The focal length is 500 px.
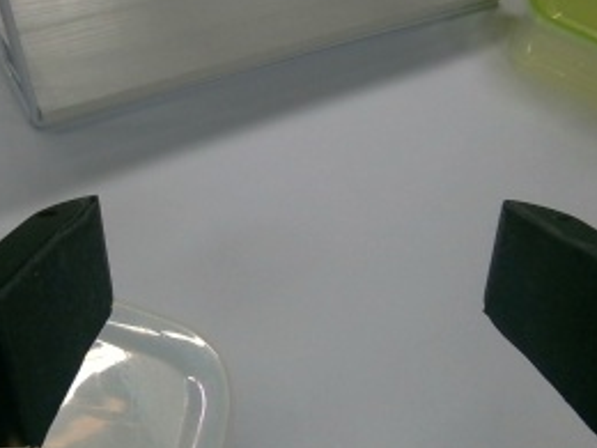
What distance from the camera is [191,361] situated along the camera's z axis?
0.22 metres

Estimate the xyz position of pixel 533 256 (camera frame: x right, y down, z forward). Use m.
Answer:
(0.043, 0.006, 0.095)

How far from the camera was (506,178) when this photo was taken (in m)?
0.34

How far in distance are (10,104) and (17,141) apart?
1.09 inches

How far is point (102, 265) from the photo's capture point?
97 mm

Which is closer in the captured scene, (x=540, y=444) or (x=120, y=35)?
(x=540, y=444)

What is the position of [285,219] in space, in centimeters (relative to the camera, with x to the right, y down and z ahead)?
(-0.8, -0.2, 27.7)

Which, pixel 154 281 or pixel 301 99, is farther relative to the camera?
pixel 301 99

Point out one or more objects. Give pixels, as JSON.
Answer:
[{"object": "clear box", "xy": [136, 387]}]

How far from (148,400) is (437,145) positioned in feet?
0.79

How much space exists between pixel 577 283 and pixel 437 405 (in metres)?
0.18

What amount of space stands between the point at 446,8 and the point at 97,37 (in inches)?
10.60

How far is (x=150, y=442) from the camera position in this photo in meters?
0.20

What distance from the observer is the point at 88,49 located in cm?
29.0

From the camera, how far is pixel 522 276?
0.10 meters

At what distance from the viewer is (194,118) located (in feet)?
0.98

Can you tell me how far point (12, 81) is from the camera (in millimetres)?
274

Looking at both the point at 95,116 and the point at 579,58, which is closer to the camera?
the point at 95,116
